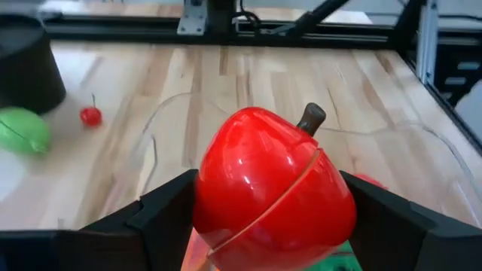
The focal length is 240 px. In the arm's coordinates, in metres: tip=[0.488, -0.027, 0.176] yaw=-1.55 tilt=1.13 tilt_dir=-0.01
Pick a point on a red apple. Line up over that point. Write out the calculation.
Red apple: at (273, 189)
Going straight down, the gripper lands at: (265, 180)
Error right in the image ≈ -0.005 m, ignoring height (the point only appears right of the landing spot because of the viewpoint)
Error up in the image ≈ -0.026 m
Image right, in the arm's axes = (cos(yaw), sin(yaw)) = (cos(-1.55), sin(-1.55)) = (0.021, -1.000)
Image up, in the arm's axes = (-sin(yaw), cos(yaw)) = (1.000, 0.021)
Move = error right × image right + error up × image up = -0.005 × (0.021, -1.000) + (-0.026) × (1.000, 0.021) = (-0.026, 0.004) m
Target = tip + move = (0.488, -0.027) + (-0.026, 0.004) = (0.462, -0.023) m
Length of the move = √((-0.026)² + 0.004²) = 0.026 m
Lined up to begin with (within 0.02 m)? 0.026 ≥ 0.02, so no
